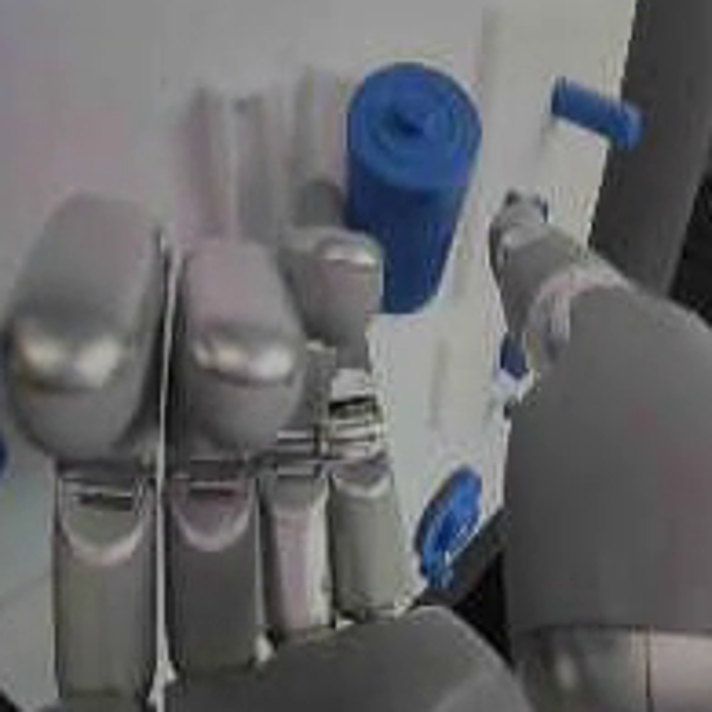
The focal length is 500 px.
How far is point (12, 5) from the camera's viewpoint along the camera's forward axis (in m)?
0.081

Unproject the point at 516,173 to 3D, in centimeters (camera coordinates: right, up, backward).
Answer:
(7.7, 7.1, -21.9)

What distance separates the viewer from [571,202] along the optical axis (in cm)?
27.4

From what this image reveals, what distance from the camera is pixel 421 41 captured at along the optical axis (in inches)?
6.11

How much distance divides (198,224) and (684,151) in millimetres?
506

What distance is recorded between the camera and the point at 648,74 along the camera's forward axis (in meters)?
0.292

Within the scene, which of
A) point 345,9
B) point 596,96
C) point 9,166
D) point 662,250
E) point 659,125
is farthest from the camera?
point 662,250

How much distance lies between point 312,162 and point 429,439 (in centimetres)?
16.1

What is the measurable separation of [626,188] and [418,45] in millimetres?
270

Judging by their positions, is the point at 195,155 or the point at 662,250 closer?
the point at 195,155

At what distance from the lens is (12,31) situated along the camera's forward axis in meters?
0.083

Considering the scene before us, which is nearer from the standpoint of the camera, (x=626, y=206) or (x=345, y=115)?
(x=345, y=115)

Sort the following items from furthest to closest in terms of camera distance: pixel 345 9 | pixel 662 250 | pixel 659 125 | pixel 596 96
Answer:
1. pixel 662 250
2. pixel 659 125
3. pixel 596 96
4. pixel 345 9

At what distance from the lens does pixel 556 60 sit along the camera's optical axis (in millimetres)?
207

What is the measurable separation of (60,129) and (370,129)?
77mm

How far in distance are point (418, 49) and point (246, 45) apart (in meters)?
0.065

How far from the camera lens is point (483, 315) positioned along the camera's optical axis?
0.255 m

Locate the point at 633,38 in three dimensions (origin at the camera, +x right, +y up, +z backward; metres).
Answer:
(0.177, 0.166, -0.255)

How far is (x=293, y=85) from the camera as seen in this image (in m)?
0.134

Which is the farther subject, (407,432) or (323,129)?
(407,432)

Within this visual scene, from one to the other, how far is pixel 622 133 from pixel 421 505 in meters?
0.208

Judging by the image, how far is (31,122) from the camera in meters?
0.094

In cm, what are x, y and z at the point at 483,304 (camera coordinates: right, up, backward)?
(6.8, 2.2, -25.1)
